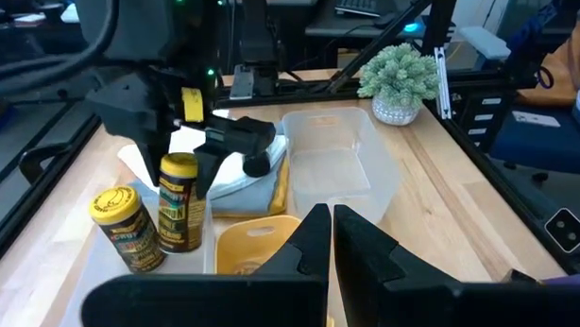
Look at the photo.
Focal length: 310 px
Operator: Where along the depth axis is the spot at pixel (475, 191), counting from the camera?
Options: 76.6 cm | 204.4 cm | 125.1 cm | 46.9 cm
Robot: 46.9 cm
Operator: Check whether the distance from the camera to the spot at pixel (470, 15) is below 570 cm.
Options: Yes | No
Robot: Yes
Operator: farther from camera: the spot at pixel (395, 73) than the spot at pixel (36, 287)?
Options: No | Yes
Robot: Yes
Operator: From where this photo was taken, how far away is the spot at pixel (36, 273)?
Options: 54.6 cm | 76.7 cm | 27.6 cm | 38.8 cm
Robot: 38.8 cm
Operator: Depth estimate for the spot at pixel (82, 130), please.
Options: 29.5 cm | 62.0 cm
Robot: 62.0 cm
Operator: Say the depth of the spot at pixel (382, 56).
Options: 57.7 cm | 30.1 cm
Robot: 57.7 cm
